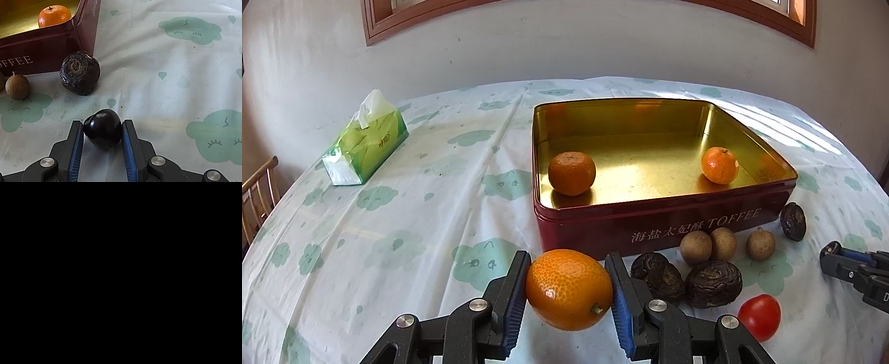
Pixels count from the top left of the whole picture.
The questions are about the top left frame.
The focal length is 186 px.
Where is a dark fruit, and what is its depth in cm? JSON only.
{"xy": [103, 128], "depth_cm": 10.8}
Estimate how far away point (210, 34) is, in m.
0.173
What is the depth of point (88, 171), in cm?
11.3
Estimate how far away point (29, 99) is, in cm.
16.6
